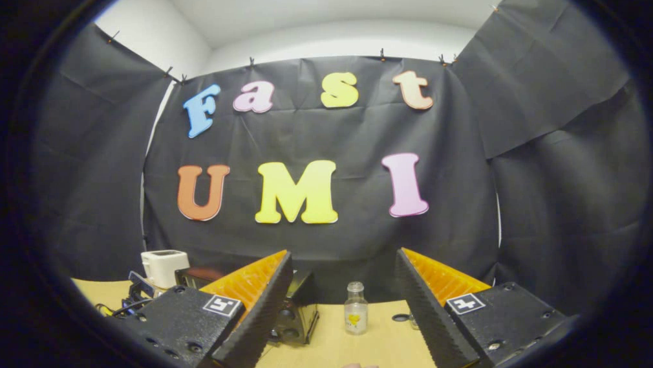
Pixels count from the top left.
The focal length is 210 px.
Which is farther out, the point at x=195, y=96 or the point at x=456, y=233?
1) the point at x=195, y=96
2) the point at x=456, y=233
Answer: 1
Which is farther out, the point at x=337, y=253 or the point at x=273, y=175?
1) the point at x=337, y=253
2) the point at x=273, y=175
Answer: 2
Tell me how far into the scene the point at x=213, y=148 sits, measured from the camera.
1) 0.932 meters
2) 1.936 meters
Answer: 1
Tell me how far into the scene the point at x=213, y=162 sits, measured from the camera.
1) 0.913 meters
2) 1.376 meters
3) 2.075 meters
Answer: 1
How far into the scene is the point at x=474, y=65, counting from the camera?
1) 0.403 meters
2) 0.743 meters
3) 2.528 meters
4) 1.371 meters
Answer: 2
